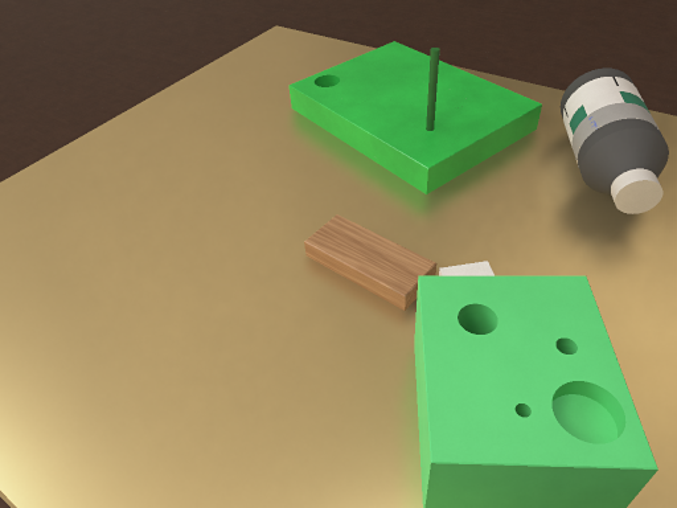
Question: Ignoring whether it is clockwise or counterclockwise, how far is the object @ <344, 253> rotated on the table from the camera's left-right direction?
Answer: 40 deg

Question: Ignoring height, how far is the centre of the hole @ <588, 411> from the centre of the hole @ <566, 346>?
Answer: 3.3 cm

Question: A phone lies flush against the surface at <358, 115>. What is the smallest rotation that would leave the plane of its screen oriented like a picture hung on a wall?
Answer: 90 deg

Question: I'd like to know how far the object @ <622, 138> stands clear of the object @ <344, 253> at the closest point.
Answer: 13.6 cm

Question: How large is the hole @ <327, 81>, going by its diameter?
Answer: 2.6 cm

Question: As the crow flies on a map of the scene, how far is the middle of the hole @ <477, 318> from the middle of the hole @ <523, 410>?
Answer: 5.1 cm

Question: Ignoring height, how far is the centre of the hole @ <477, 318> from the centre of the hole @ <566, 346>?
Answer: 4.2 cm

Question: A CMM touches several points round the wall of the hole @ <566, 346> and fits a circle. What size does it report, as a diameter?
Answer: 1.0 cm

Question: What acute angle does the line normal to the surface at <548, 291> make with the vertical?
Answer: 0 deg

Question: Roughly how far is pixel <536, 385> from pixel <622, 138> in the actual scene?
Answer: 23.1 cm

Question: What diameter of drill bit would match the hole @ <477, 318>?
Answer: 2.0 cm

